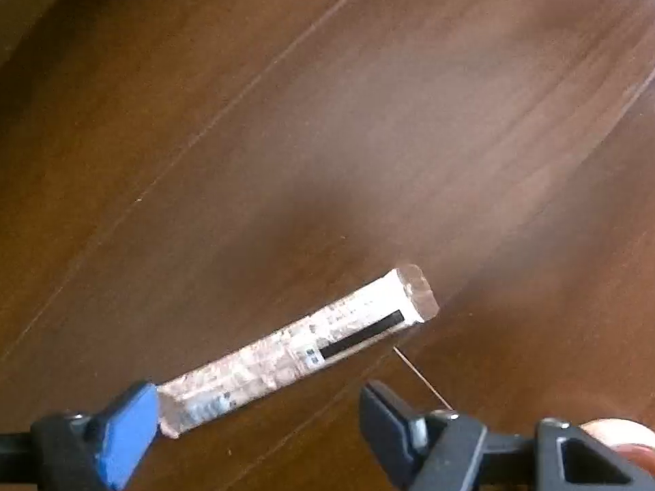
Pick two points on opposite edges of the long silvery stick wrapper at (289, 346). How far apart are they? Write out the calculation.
Actual size ≈ 2.8 cm
Opposite edges: (281, 328), (304, 378)
Size in the image = √((304 − 281)² + (378 − 328)²) = 55 px
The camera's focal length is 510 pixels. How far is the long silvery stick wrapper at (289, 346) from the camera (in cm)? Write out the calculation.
Depth = focal length × actual size ÷ size in the image = 510 × 2.8 ÷ 55 = 26.0 cm
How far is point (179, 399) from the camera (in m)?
0.253
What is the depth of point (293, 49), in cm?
23.3
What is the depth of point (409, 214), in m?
0.238
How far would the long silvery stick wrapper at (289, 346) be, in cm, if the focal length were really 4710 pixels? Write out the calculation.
Depth = focal length × actual size ÷ size in the image = 4710 × 2.8 ÷ 55 = 239.8 cm
